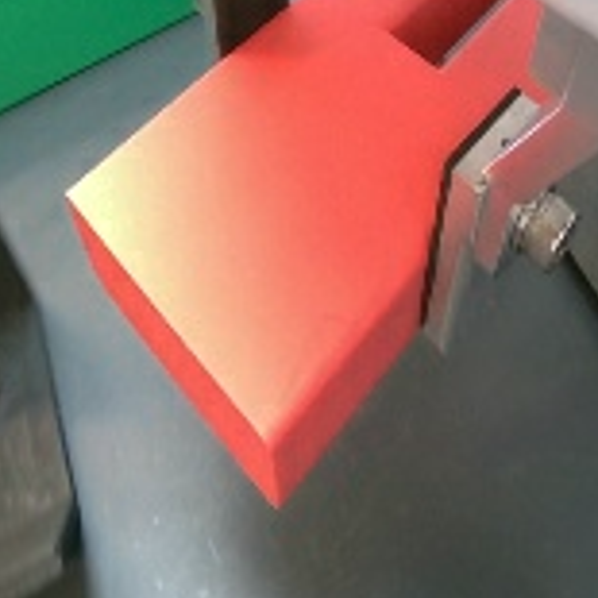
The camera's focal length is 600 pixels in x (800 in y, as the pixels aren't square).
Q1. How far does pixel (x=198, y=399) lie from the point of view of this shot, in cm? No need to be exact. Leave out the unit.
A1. 13

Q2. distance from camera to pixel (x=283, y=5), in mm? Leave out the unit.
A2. 160

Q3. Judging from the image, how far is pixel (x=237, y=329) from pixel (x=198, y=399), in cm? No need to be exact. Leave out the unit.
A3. 2

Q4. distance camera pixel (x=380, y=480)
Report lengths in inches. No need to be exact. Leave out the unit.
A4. 8

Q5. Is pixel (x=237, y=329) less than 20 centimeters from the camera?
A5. yes

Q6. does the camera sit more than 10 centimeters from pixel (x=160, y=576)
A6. yes

